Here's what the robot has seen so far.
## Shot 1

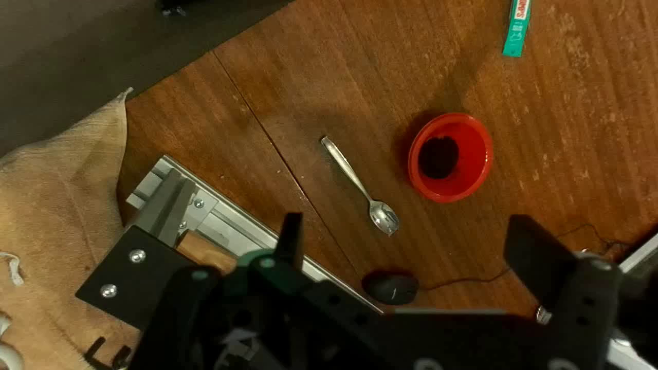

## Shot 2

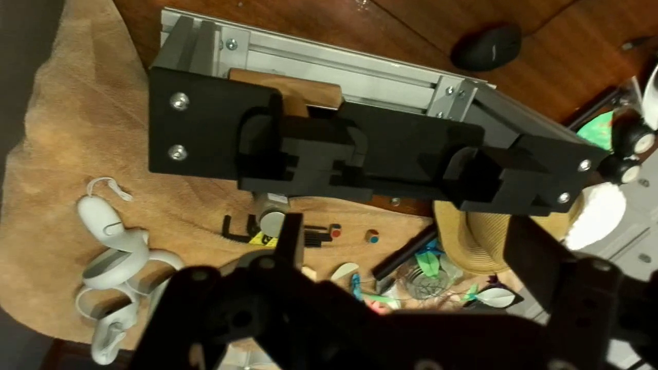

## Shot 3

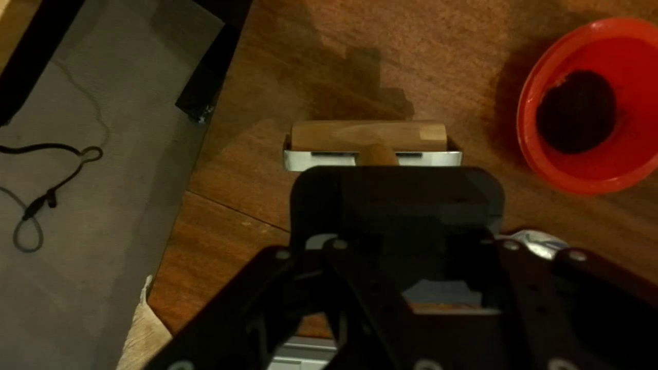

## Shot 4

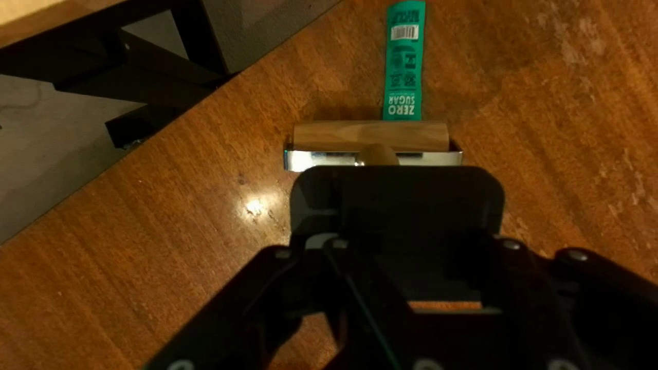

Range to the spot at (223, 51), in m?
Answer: approximately 1.033m
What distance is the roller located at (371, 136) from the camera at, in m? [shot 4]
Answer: approximately 0.251m
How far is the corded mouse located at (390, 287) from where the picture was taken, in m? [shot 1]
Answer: approximately 0.680m
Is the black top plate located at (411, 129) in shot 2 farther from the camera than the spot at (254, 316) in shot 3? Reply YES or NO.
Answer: YES
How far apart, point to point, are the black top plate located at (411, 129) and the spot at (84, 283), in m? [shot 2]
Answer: approximately 0.620m
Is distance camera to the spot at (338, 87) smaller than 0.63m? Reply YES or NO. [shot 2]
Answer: YES
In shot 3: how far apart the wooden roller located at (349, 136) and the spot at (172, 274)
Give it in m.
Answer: approximately 0.292m
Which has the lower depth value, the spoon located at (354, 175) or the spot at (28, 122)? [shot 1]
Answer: the spoon located at (354, 175)
